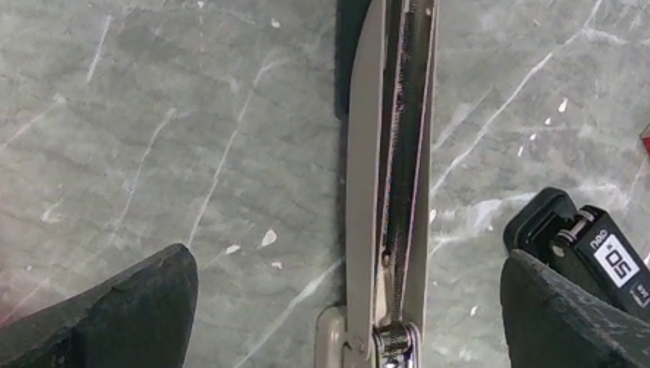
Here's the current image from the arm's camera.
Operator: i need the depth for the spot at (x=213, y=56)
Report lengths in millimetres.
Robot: 202
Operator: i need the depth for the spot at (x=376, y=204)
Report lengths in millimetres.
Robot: 209
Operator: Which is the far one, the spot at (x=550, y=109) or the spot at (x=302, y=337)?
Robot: spot at (x=550, y=109)
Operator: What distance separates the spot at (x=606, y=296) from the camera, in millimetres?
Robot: 245
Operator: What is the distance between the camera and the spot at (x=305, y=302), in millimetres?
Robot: 229
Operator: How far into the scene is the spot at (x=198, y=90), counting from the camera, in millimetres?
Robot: 202
